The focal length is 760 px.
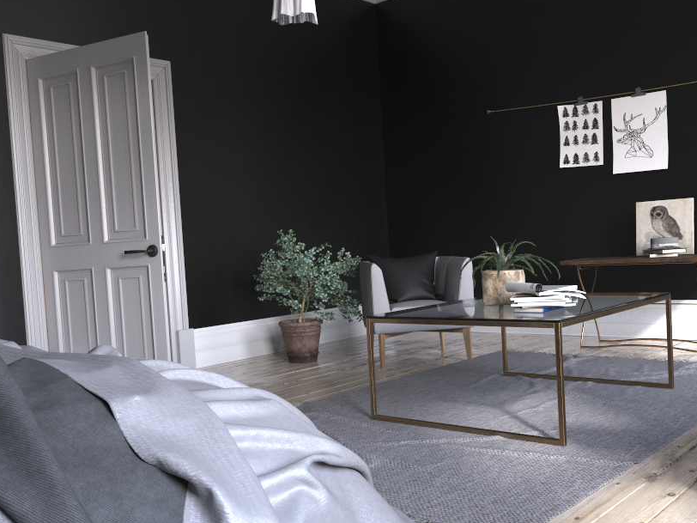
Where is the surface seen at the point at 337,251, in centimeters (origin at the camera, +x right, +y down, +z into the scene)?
(-11, -10, 774)

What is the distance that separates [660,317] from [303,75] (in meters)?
3.93

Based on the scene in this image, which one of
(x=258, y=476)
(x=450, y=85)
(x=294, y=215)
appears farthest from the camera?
(x=450, y=85)

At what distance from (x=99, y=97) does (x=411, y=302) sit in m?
2.74

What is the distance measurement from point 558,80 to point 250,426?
618 cm

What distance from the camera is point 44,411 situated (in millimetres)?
1393

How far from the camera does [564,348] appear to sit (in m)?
6.30

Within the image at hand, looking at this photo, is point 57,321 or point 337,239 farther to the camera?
point 337,239

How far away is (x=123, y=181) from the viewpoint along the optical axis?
4.98m

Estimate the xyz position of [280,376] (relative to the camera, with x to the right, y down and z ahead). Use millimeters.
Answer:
(-512, 863, 5666)

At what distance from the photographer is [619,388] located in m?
4.55

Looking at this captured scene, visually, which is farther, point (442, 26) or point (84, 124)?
point (442, 26)

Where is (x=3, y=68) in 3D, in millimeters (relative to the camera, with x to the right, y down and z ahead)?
(-2358, -1321, 5163)

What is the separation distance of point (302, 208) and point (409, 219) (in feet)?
4.50

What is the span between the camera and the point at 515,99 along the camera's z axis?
732cm

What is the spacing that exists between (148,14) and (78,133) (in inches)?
58.3

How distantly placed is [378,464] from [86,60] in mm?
3410

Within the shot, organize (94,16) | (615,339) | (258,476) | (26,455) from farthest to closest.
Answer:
(615,339) > (94,16) > (258,476) > (26,455)

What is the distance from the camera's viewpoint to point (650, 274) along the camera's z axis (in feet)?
21.6

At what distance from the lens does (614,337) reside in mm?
6777

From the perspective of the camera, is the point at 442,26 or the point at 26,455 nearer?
the point at 26,455

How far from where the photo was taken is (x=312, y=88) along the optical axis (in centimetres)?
753

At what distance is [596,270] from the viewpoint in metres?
6.52
